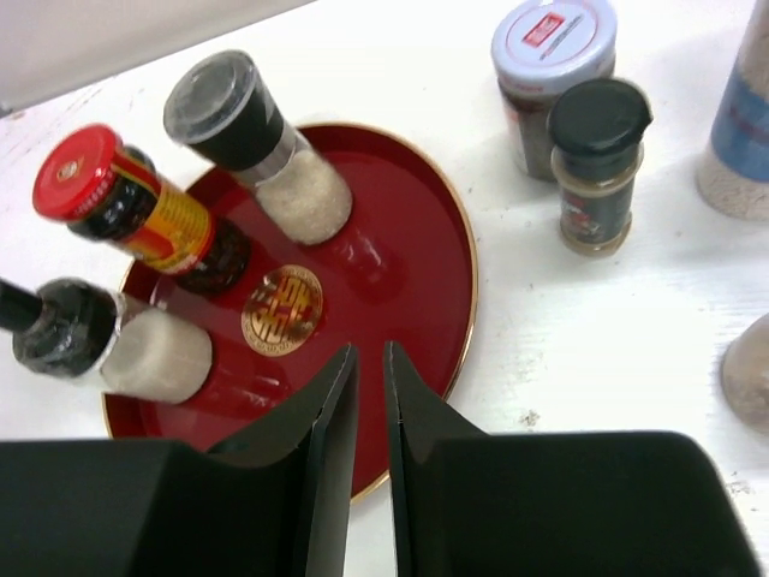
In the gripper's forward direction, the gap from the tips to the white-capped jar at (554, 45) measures 16.5 cm.
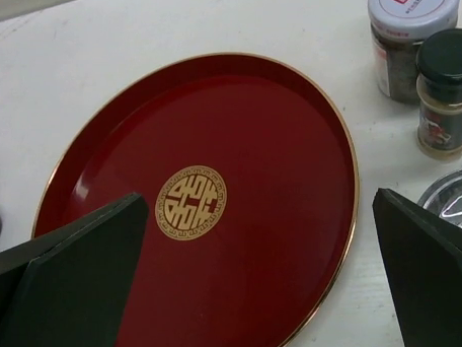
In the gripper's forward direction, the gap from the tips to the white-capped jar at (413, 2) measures 16.9 cm.
